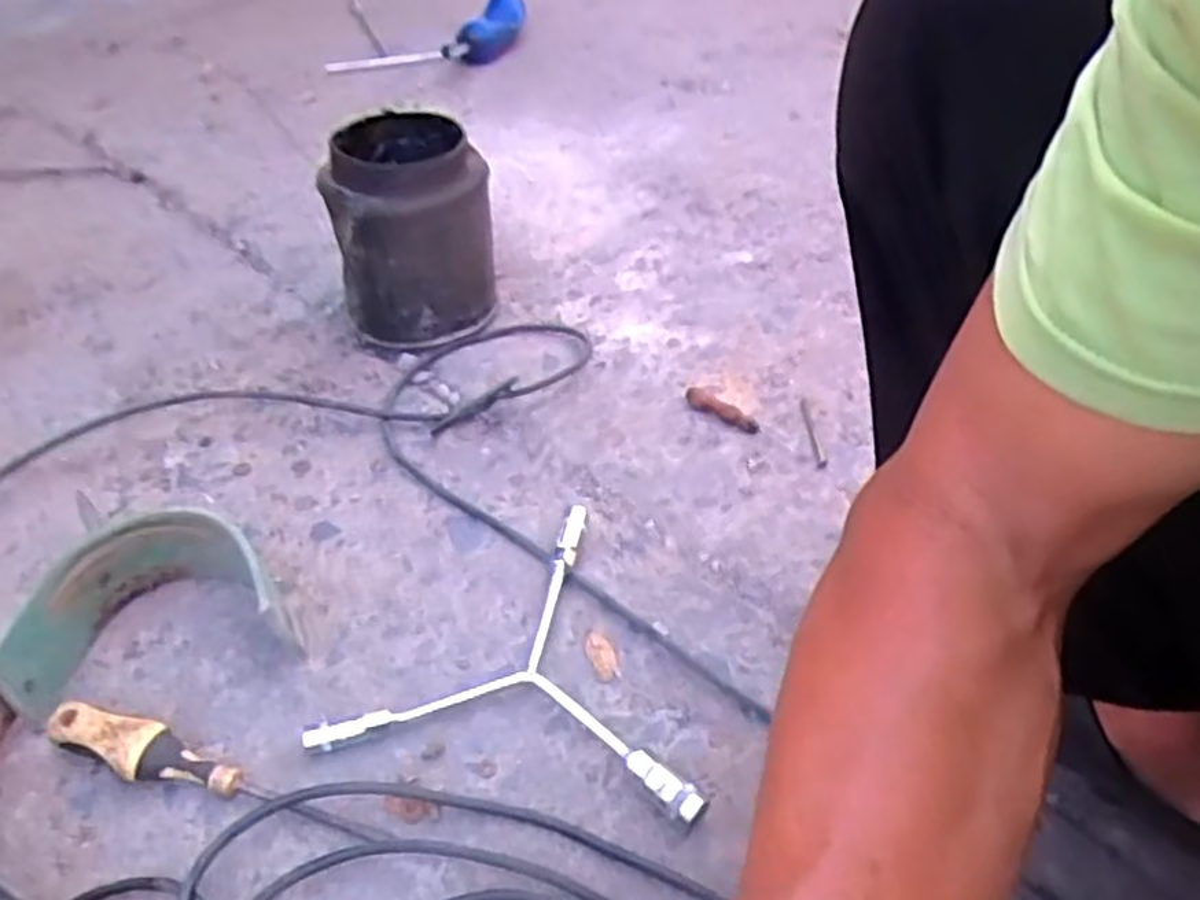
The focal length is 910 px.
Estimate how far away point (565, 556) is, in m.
0.568
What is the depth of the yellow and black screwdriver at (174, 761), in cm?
50.9
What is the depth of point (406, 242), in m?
0.748
